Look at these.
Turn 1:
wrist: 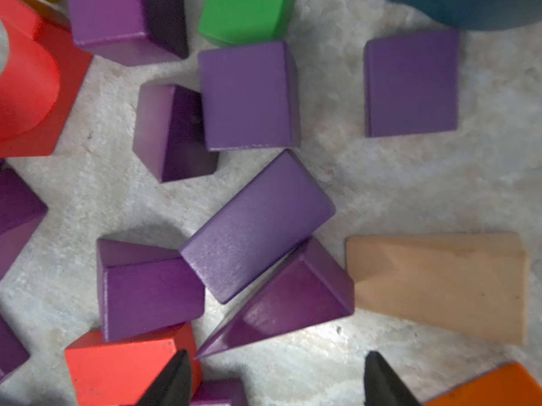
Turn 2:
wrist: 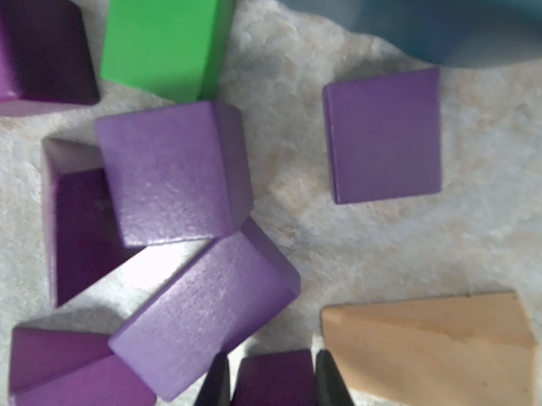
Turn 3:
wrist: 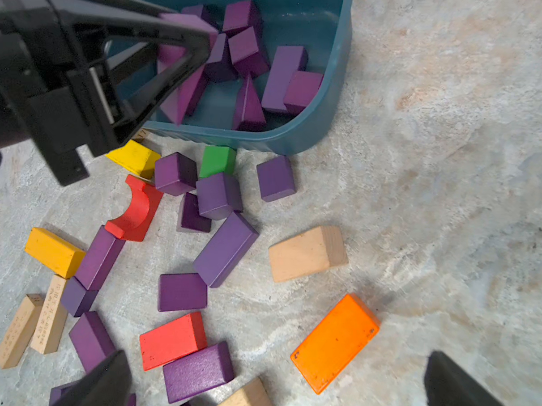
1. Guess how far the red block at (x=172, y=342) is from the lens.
approximately 28.2 centimetres
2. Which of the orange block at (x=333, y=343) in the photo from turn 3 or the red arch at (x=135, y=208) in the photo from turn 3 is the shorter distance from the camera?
the orange block
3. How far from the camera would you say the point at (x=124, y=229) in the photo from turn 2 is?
approximately 7.4 centimetres
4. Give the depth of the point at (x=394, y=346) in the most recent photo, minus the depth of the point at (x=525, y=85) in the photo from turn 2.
14.5 centimetres
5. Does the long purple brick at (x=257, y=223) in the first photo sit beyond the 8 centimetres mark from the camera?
yes
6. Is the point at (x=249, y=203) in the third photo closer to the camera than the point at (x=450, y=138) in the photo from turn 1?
no
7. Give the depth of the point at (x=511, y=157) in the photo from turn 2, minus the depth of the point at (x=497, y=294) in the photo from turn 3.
-12.1 centimetres
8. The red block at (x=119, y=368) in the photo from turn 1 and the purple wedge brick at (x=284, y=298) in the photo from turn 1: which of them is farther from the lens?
the red block
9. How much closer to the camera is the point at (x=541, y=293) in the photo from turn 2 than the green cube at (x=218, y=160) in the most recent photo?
20.7 centimetres
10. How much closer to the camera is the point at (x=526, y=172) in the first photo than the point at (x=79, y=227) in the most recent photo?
28.1 centimetres
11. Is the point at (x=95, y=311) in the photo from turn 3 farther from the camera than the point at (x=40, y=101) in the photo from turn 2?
yes
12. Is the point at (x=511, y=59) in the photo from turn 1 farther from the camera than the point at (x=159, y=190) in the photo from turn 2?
yes
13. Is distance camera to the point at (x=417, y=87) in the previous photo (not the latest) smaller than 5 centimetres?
no
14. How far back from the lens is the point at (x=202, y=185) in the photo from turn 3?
approximately 28.1 centimetres
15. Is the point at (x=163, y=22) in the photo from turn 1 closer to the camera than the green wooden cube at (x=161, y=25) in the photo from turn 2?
no
